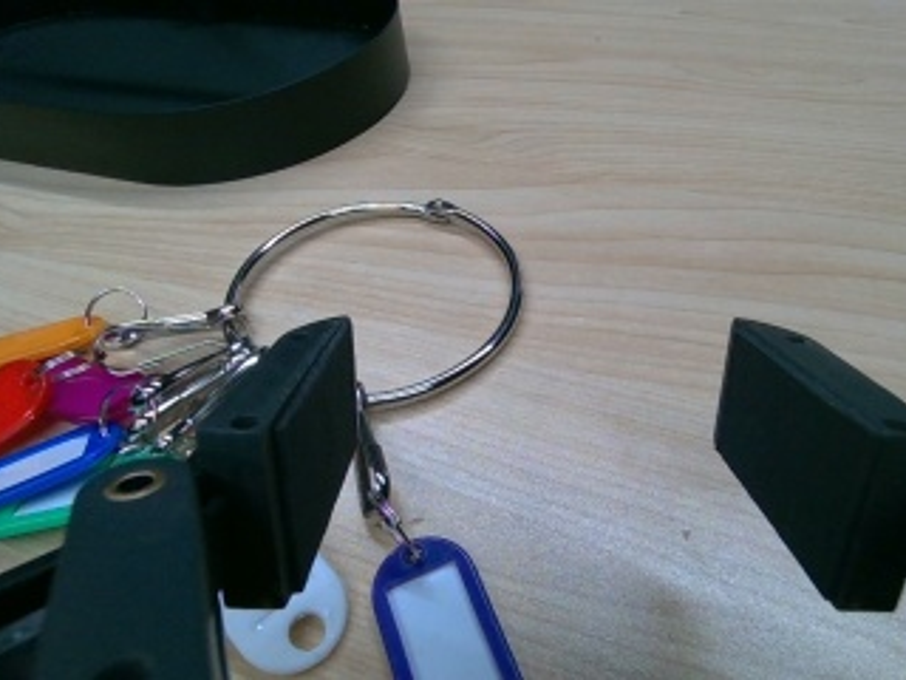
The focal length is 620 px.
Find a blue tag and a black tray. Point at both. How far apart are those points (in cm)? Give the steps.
Blue tag: at (437, 621), depth ≈ 11.7 cm
Black tray: at (145, 92), depth ≈ 29.2 cm
Difference in the image plane ≈ 23.1 cm
Depth difference = 29.2 − 11.7 = 17.5 cm
Total distance = √(difference in the image plane² + depth difference²) = √(23.1² + 17.5²) = 29.0 cm
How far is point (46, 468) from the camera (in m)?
0.141
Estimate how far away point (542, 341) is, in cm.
16.8
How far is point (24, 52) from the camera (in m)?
0.340
